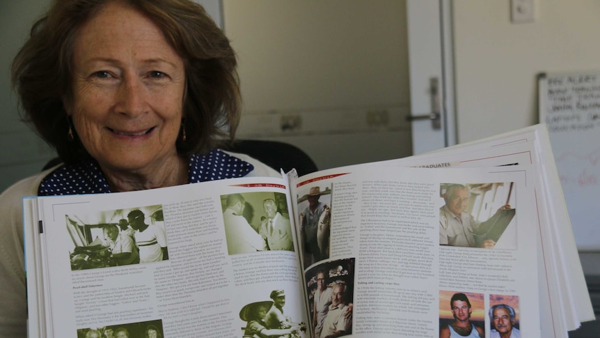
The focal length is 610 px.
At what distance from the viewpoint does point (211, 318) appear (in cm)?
79

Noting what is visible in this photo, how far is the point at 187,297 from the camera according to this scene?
79 centimetres

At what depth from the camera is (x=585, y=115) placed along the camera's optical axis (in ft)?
8.24

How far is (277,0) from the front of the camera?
133 inches

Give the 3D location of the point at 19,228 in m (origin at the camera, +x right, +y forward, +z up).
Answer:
(-0.48, 1.05, -0.10)

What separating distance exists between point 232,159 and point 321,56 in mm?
2157

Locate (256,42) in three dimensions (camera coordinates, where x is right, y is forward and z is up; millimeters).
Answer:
(-243, 3432, 707)

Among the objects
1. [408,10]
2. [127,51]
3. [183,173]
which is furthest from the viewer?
[408,10]

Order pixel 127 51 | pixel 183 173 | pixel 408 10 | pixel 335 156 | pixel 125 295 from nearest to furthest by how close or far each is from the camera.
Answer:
pixel 125 295, pixel 127 51, pixel 183 173, pixel 408 10, pixel 335 156

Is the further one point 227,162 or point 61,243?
point 227,162

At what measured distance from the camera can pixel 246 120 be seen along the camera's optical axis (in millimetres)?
3441

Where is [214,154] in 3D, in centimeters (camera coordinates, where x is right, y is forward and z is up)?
(-18, 128, 3)

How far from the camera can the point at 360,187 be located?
820mm

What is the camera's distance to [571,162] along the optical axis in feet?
8.25

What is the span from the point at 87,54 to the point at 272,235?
1.70 ft

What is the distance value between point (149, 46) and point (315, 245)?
510 millimetres

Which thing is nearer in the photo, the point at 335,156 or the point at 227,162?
the point at 227,162

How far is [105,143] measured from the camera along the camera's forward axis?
1117mm

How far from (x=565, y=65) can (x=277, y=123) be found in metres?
1.53

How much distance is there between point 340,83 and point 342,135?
283mm

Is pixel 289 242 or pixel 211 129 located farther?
pixel 211 129

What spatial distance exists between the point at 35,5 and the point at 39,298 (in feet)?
5.18

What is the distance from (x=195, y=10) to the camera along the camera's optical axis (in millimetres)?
1189
